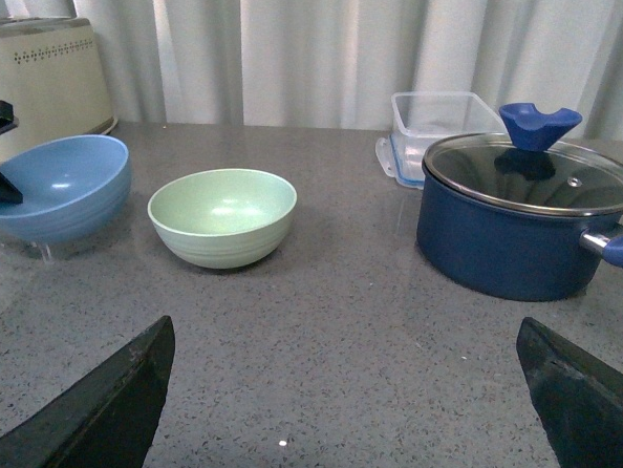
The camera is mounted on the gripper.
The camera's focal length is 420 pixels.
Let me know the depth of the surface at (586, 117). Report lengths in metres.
The depth is 0.715 metres.
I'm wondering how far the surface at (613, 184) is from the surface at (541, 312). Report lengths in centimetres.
The distance is about 11.4 centimetres.
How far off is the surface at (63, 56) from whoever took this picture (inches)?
About 23.4 inches.
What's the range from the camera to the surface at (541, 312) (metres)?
0.335 metres, roughly.
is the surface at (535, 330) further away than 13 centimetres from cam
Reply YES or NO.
NO
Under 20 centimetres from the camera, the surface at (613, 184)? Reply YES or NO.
NO
